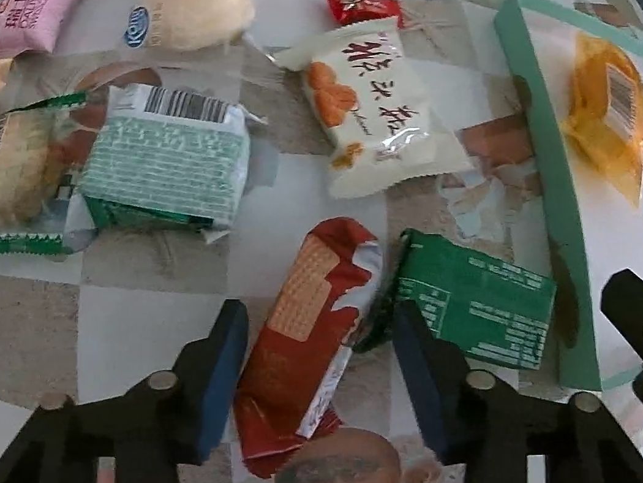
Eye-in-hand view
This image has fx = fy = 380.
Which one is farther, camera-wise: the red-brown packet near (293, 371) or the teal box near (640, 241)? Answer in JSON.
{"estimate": "teal box"}
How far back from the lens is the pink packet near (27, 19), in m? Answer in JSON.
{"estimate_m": 0.136}
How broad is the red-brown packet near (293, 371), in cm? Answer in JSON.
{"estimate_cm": 2.5}
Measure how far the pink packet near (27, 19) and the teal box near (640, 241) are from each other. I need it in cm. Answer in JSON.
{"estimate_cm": 38.7}
